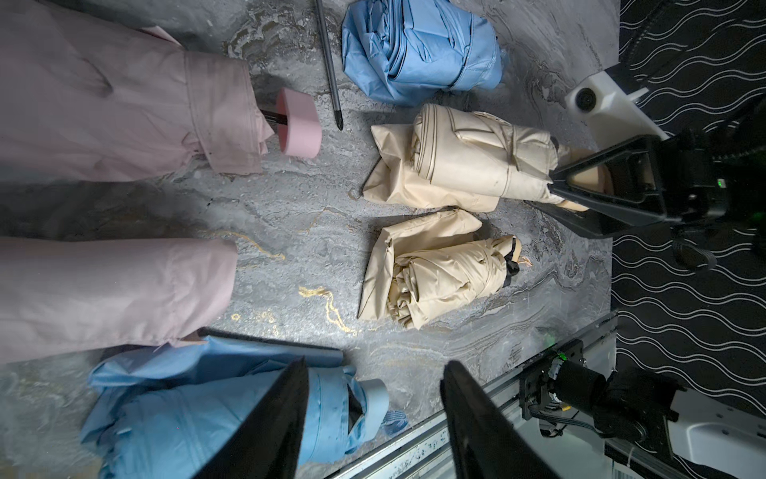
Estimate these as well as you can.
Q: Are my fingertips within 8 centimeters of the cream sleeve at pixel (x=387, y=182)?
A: no
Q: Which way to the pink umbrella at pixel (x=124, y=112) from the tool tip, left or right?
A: I'd say left.
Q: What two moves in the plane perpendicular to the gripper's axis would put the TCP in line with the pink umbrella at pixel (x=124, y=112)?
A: Go 11.8 centimeters left and 7.6 centimeters up.
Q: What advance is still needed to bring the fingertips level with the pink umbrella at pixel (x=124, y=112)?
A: Roughly 7.2 centimeters.
